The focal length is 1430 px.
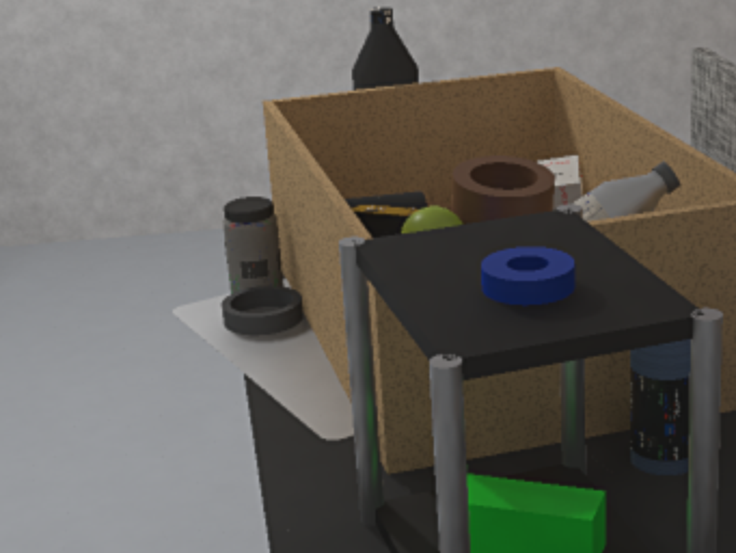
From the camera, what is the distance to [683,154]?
152.1 centimetres

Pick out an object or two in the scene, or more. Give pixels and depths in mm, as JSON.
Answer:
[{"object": "block", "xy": [536, 523], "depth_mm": 1147}, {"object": "bottle", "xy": [661, 407], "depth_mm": 1289}]

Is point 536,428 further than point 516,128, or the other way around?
point 516,128

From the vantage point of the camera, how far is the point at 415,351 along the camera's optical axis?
131.7 centimetres

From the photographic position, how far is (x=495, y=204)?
153.1cm

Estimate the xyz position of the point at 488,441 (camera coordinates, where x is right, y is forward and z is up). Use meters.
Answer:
(0.116, 1.369, -0.159)

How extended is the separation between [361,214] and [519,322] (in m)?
0.703

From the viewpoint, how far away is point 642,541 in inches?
47.82

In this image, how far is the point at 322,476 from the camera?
1.361m

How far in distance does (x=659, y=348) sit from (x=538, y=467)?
0.553ft

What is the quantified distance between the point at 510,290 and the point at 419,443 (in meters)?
0.355

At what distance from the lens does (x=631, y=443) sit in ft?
4.380

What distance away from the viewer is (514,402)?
1361 millimetres

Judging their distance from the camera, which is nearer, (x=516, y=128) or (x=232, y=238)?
(x=232, y=238)

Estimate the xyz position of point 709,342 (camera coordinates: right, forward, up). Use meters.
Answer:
(0.239, 0.993, -0.046)

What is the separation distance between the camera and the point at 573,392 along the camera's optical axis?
127.9cm

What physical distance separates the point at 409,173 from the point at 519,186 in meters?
0.298
